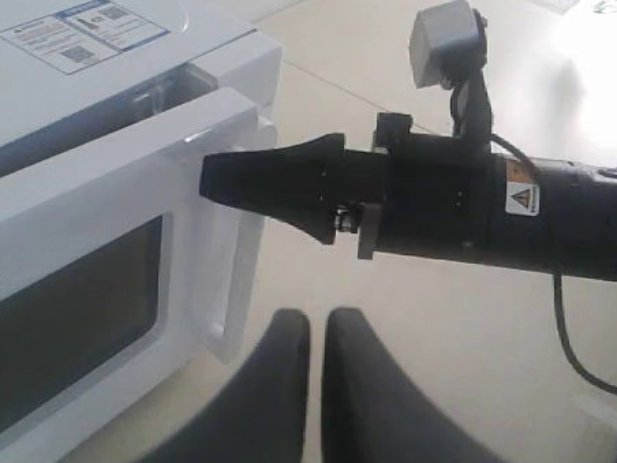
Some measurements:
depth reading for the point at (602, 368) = 62.8 cm
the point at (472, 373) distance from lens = 60.5 cm
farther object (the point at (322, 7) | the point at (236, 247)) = The point at (322, 7)
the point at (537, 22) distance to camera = 120.9 cm
